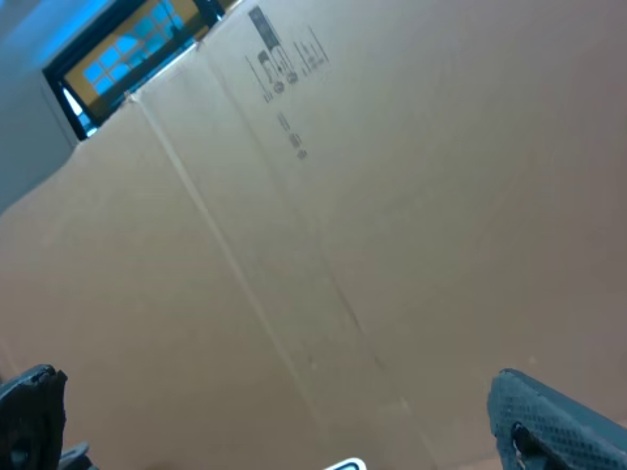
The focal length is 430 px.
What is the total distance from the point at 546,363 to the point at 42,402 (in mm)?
638

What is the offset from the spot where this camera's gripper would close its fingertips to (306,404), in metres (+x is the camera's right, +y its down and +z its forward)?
(-0.007, 0.244, 0.604)

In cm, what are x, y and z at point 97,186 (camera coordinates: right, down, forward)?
(-39.6, -9.0, 75.0)

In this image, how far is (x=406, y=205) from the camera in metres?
0.602

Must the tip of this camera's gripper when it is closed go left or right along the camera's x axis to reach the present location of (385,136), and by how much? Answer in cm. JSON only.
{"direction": "right", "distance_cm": 10.6}

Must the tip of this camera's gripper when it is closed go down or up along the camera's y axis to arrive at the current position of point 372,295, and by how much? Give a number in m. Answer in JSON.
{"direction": "down", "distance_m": 0.056}

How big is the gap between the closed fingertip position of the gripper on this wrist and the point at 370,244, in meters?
0.539

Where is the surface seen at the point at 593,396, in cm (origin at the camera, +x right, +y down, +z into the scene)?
(36.6, 21.1, 57.5)

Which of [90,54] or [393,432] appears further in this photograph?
[90,54]

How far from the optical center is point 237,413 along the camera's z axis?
2.436 ft

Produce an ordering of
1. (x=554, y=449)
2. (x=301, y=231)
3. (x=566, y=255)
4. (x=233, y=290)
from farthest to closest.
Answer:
(x=233, y=290), (x=301, y=231), (x=566, y=255), (x=554, y=449)

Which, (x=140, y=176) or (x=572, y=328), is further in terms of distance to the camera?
(x=140, y=176)

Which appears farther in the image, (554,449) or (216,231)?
(216,231)

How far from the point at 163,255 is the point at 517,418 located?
2.344 ft

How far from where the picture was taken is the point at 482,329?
602mm

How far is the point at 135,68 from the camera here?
9.149 ft

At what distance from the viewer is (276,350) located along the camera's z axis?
0.699m

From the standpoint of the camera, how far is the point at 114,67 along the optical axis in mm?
2828

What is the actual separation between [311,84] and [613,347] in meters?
0.530

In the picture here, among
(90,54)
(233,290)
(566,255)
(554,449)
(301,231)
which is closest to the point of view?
(554,449)

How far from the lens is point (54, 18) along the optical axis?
2.572 metres

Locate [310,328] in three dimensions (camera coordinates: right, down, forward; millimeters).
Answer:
(-6, 148, 674)

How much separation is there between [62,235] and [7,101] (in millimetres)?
2919

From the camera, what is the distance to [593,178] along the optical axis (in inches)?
21.08

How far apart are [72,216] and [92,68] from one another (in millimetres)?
2626

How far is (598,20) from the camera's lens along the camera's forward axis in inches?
19.92

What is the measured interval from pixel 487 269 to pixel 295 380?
0.346 metres
